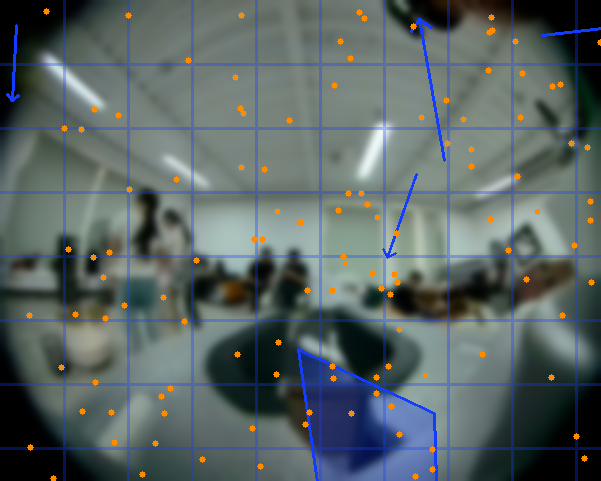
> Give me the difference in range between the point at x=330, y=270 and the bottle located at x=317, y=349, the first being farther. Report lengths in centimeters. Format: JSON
{"value_cm": 272}
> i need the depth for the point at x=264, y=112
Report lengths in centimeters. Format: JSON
{"value_cm": 138}
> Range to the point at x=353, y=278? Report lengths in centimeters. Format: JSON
{"value_cm": 260}
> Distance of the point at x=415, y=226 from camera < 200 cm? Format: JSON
{"value": false}
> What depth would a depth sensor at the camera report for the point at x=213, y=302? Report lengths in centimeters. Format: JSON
{"value_cm": 256}
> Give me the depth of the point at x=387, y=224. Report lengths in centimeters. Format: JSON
{"value_cm": 318}
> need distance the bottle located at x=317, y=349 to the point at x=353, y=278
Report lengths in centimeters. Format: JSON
{"value_cm": 233}
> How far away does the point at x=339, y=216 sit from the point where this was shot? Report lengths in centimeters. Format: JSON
{"value_cm": 334}
